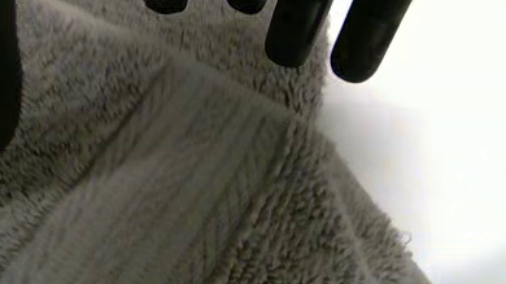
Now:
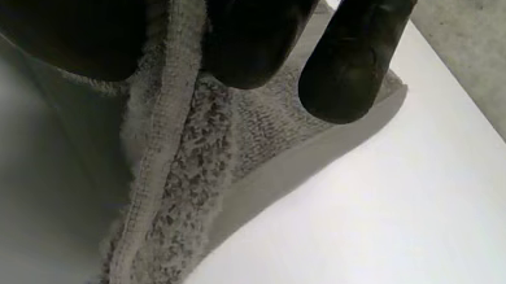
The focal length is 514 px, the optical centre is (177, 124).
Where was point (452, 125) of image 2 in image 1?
out of view
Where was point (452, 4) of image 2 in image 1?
out of view
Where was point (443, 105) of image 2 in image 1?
out of view
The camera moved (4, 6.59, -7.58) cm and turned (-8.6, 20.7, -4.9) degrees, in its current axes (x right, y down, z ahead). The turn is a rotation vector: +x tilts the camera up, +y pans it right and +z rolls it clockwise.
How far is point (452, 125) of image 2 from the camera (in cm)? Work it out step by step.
In image 1: out of view, so can't triangulate
Depth ~ 52.1 cm
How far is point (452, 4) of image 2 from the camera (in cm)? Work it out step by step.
In image 1: out of view, so can't triangulate
Depth ~ 58.4 cm
